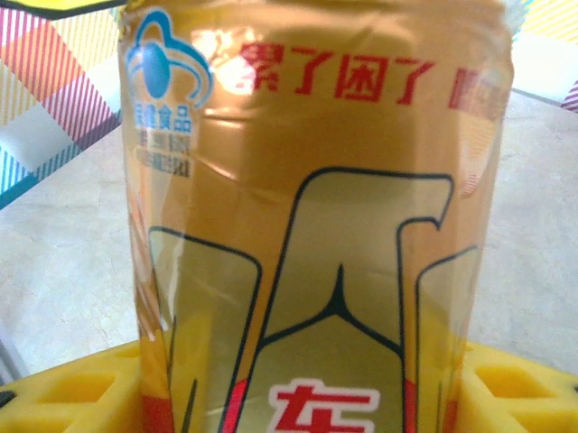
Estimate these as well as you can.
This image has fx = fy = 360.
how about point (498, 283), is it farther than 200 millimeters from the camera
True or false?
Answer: True
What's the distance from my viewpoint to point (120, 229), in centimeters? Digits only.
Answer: 48.7
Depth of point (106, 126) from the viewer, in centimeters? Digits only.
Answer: 66.2
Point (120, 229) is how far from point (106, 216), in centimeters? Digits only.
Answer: 3.8
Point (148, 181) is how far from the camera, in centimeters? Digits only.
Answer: 6.1
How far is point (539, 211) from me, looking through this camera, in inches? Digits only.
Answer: 16.0
